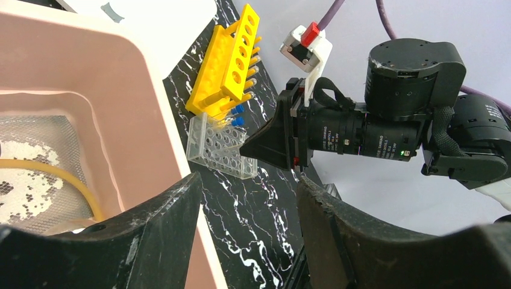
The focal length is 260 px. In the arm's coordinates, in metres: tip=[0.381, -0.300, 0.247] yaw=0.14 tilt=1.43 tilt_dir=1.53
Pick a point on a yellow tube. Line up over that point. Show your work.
Yellow tube: at (27, 165)
Going straight down, the gripper lands at: (91, 222)
Error right in the image ≈ -0.070 m
Error up in the image ≈ 0.038 m
Image right, in the arm's axes = (cos(yaw), sin(yaw)) = (cos(0.14), sin(0.14)) = (0.990, 0.140)
Image up, in the arm's axes = (-sin(yaw), cos(yaw)) = (-0.140, 0.990)
Move = error right × image right + error up × image up = -0.070 × (0.990, 0.140) + 0.038 × (-0.140, 0.990) = (-0.075, 0.028) m
Target = tip + move = (0.381, -0.300) + (-0.075, 0.028) = (0.306, -0.272) m
Distance to move = √((-0.075)² + 0.028²) = 0.080 m
Already lined up (within 0.02 m)? 0.080 ≥ 0.02, so no
